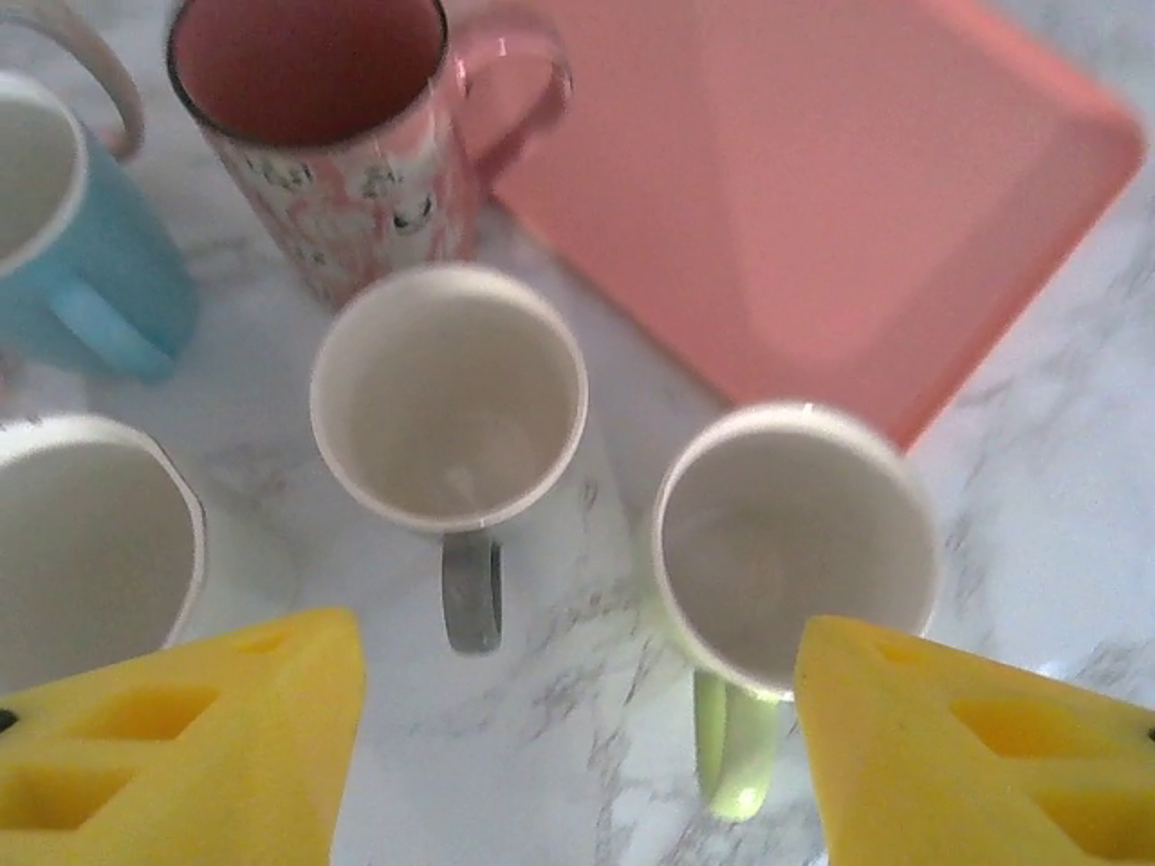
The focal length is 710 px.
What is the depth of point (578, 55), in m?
0.366
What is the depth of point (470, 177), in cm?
28.3
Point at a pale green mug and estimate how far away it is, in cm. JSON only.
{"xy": [791, 518], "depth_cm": 26.9}
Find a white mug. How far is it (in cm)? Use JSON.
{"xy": [130, 558], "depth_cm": 26.0}
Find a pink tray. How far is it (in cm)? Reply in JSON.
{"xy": [823, 193], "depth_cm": 34.7}
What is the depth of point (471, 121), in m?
0.350
